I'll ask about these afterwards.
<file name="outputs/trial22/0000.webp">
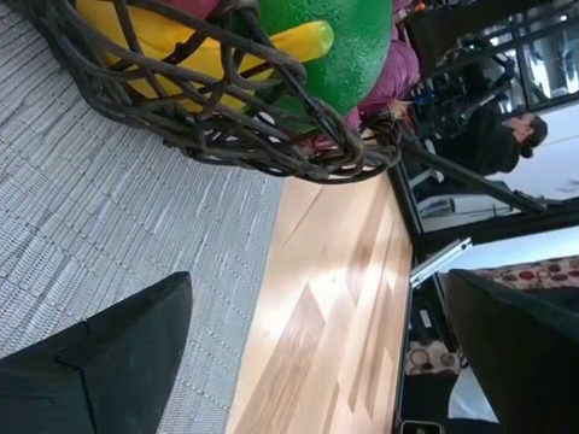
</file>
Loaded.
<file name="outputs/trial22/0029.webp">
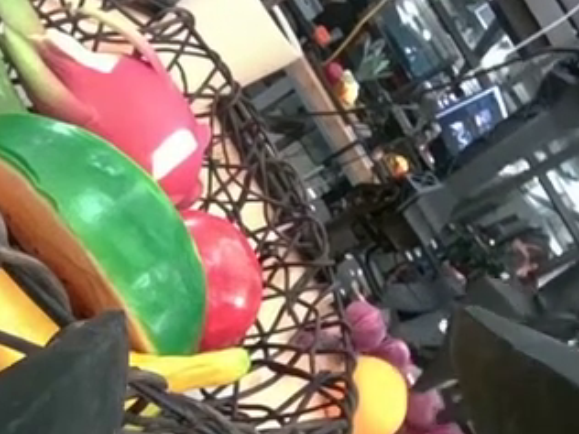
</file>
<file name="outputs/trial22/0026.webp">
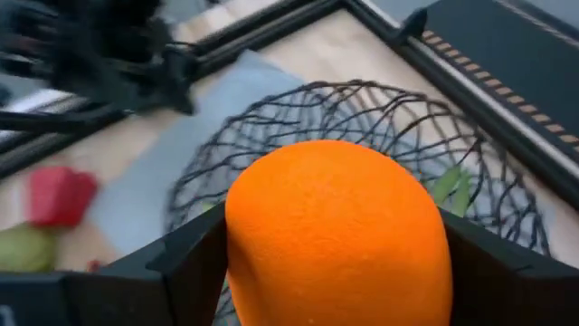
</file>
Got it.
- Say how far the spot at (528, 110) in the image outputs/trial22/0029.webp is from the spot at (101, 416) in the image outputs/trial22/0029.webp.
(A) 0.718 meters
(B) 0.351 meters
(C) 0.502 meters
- (A) 0.718 meters
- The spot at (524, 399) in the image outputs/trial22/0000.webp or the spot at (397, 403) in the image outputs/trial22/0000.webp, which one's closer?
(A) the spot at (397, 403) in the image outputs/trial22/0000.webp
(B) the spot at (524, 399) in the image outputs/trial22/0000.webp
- (B) the spot at (524, 399) in the image outputs/trial22/0000.webp
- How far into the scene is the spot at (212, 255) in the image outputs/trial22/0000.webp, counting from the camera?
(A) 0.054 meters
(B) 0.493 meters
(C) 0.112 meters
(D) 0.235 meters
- (D) 0.235 meters
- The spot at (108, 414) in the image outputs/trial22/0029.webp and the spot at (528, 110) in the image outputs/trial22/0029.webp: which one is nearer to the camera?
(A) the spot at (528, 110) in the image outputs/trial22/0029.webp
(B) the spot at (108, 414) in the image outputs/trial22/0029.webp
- (B) the spot at (108, 414) in the image outputs/trial22/0029.webp
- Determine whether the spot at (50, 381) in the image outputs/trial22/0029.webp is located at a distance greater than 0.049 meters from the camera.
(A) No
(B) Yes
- (B) Yes
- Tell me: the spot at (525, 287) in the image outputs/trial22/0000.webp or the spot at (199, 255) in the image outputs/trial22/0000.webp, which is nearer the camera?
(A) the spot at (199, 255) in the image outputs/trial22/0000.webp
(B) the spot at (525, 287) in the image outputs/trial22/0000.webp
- (A) the spot at (199, 255) in the image outputs/trial22/0000.webp
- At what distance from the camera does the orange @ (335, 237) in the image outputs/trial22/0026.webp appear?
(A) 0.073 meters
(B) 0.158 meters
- (A) 0.073 meters
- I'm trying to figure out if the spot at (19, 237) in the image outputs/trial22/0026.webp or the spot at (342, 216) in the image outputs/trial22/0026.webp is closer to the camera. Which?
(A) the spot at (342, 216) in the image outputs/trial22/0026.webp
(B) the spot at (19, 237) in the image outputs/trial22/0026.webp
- (A) the spot at (342, 216) in the image outputs/trial22/0026.webp
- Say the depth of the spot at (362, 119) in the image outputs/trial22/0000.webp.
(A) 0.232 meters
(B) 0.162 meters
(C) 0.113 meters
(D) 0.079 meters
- (A) 0.232 meters
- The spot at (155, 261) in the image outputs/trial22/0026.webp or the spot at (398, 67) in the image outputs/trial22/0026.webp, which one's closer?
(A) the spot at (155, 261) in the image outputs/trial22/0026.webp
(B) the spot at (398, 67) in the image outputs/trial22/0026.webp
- (A) the spot at (155, 261) in the image outputs/trial22/0026.webp
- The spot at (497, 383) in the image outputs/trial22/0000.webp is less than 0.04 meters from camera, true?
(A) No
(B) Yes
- (A) No
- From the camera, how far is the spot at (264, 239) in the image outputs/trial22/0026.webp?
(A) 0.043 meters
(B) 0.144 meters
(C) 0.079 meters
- (C) 0.079 meters
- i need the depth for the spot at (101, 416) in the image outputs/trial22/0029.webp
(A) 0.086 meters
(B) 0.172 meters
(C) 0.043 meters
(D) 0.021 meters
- (A) 0.086 meters
